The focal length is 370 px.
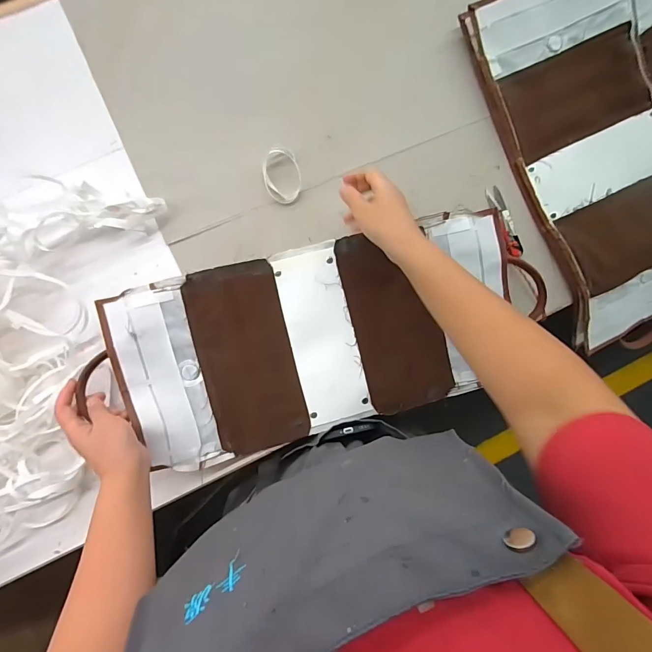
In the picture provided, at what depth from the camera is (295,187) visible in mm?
507

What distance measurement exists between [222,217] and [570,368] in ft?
1.473

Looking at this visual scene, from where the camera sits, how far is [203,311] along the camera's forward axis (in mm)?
486

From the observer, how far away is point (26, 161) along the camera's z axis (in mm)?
486

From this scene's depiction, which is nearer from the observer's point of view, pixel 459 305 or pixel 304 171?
pixel 459 305

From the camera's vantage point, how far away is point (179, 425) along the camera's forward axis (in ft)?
1.517

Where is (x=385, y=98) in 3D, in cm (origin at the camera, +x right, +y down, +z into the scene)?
(9.1, -34.8, 57.0)

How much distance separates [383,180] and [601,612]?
0.375 metres

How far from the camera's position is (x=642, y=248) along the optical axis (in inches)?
21.20

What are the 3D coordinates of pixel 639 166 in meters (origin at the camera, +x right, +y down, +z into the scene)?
(0.454, -0.230, 0.539)

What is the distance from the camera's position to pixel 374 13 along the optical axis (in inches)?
20.82

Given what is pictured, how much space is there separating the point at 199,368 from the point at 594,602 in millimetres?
443

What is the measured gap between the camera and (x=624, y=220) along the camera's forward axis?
53.5cm

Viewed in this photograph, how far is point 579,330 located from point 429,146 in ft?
1.175

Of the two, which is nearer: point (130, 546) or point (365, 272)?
point (130, 546)

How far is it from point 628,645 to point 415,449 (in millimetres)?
155

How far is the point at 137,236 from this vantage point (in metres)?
0.499

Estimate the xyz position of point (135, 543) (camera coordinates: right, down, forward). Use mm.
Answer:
(-184, 210, 358)

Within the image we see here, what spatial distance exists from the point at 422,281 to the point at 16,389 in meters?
0.515

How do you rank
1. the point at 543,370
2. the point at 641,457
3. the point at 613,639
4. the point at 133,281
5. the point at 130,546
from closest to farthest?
1. the point at 613,639
2. the point at 641,457
3. the point at 543,370
4. the point at 130,546
5. the point at 133,281

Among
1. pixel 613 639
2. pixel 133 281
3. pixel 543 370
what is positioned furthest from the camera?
pixel 133 281

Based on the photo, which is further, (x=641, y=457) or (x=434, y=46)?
(x=434, y=46)

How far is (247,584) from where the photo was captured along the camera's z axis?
0.654 ft
